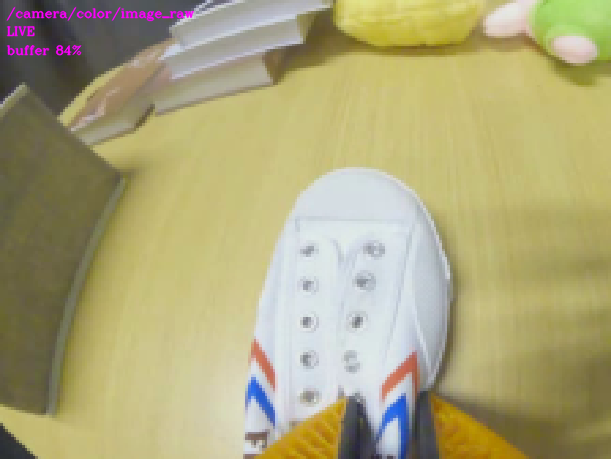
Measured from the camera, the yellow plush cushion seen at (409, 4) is 11 inches away.
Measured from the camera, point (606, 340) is 5 inches away.
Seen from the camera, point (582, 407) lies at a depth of 5 inches.
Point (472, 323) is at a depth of 7 inches.
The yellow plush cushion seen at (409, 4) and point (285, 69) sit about 6 inches from each other.
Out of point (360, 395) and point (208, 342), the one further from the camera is point (208, 342).
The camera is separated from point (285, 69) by 15 inches.
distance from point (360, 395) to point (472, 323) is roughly 3 inches
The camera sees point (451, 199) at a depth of 9 inches.
